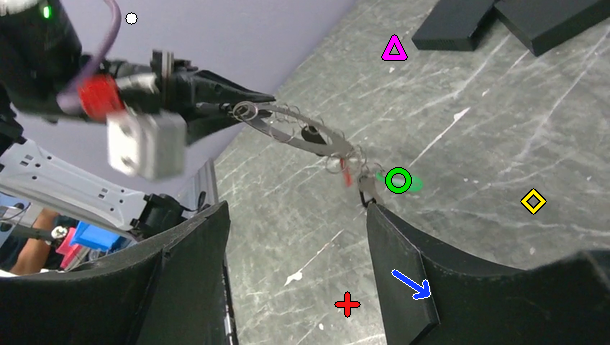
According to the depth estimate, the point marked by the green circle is 386 millimetres from the camera.
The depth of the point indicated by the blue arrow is 73 millimetres.
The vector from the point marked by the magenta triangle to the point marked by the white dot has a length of 542 millimetres.
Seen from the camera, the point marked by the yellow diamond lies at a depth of 273 millimetres.
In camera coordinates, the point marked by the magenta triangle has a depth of 542 millimetres.
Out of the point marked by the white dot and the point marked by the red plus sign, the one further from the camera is the point marked by the white dot.
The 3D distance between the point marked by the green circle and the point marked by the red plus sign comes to 158 millimetres.
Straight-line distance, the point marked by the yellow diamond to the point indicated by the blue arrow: 263 millimetres.
